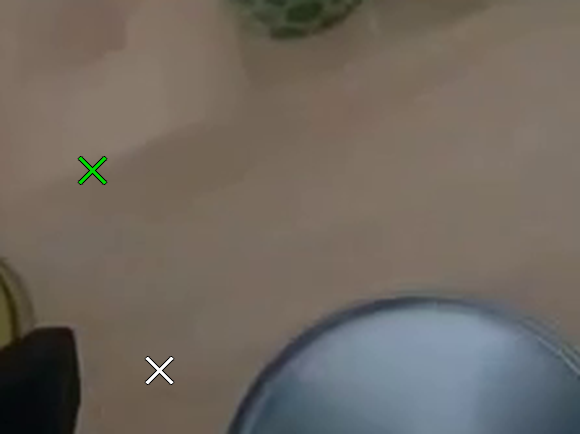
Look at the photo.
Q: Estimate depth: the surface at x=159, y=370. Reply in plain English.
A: Approximately 24.5 centimeters.
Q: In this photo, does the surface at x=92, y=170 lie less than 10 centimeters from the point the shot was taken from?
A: No
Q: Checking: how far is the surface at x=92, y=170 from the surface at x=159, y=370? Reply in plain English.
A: Around 6.8 centimeters, point to point.
